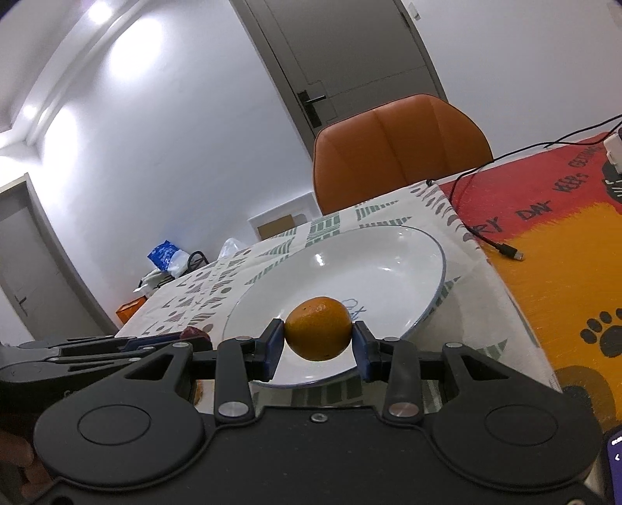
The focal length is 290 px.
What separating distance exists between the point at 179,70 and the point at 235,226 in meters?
1.16

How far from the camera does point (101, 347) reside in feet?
0.50

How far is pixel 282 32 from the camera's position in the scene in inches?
51.55

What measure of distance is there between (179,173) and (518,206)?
1966 millimetres

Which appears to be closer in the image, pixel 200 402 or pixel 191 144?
pixel 200 402

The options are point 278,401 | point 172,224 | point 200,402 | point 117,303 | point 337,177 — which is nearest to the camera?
point 278,401

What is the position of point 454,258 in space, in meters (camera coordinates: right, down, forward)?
(0.124, 0.001, 0.246)

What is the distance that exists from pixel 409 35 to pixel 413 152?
1.16 meters

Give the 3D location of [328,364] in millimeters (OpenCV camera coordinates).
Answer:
(7, 83, 214)

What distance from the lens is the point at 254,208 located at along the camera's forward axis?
184.0 cm

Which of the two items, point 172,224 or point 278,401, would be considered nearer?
point 278,401

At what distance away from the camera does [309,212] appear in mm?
1789

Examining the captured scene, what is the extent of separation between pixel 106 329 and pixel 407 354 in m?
3.16

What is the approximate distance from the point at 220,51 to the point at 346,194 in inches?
57.37

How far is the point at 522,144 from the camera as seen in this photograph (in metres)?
0.86

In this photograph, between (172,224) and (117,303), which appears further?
(117,303)

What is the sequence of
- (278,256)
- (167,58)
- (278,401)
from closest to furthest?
(278,401), (278,256), (167,58)

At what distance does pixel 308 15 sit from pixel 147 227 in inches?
74.10

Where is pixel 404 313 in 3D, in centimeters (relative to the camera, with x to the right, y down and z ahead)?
(6.7, 4.5, 21.9)

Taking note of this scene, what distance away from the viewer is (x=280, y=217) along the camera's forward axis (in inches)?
71.17

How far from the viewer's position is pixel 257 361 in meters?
0.09

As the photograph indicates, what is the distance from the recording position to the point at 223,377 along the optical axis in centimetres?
6.9

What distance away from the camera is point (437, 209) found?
33.6 centimetres
